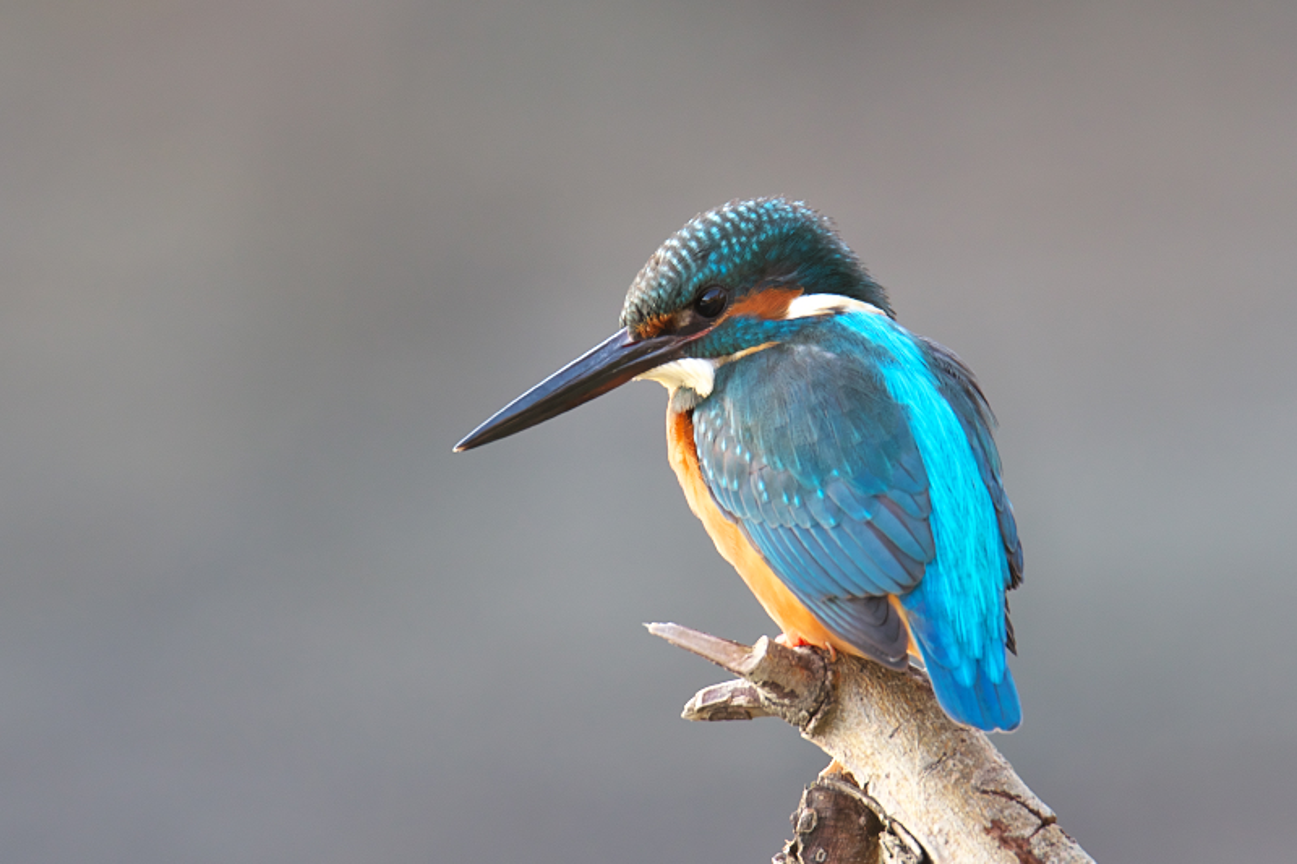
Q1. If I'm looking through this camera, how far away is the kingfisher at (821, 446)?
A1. 23.9 centimeters

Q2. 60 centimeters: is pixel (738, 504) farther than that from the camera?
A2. no

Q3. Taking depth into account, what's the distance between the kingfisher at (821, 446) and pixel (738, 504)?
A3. 1.8 centimeters

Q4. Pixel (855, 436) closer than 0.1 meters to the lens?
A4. no

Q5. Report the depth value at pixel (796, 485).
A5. 24.0 centimeters

